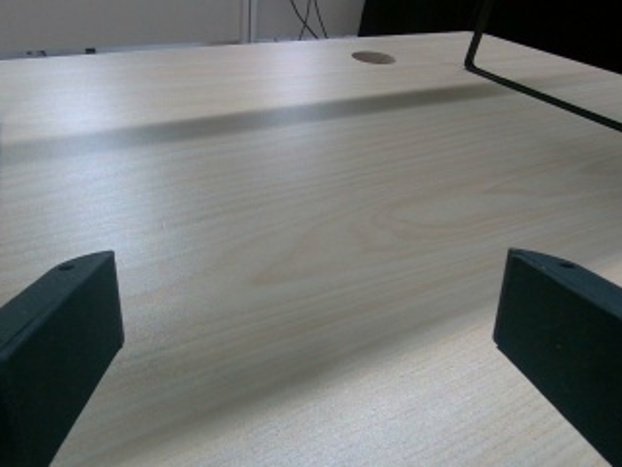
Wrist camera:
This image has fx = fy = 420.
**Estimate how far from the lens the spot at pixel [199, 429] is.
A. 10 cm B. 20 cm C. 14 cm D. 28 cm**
C

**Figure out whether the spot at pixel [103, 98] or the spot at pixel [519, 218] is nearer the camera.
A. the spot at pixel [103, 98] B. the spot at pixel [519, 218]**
B

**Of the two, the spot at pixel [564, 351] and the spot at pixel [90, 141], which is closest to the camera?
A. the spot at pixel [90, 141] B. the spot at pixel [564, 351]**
B

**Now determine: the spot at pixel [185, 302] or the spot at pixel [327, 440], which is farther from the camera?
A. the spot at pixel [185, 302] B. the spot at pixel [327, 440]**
A

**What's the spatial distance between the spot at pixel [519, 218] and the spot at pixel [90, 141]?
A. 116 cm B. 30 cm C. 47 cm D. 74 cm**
B

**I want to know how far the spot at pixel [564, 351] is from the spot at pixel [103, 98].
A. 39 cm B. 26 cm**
A

